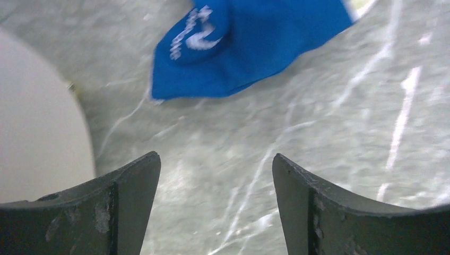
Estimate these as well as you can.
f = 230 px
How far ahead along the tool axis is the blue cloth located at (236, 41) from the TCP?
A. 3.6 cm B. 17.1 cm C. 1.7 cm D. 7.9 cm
D. 7.9 cm
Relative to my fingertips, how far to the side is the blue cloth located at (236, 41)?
right by 1.5 cm
